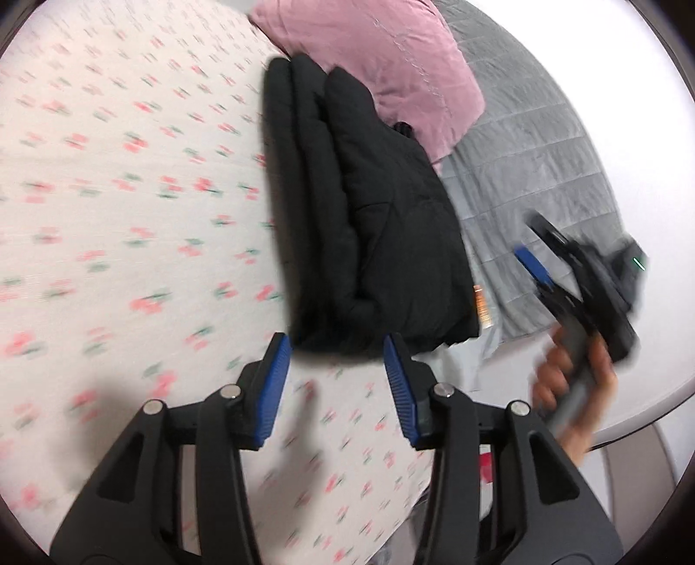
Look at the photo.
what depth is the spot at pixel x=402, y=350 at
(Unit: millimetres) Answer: 104 millimeters
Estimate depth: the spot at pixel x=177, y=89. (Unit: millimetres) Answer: 158 millimeters
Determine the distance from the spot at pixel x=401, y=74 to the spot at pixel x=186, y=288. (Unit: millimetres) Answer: 725 millimeters
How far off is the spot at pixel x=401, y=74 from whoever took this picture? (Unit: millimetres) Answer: 543 millimeters
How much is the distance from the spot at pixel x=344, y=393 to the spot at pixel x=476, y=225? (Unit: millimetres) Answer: 1021 millimeters
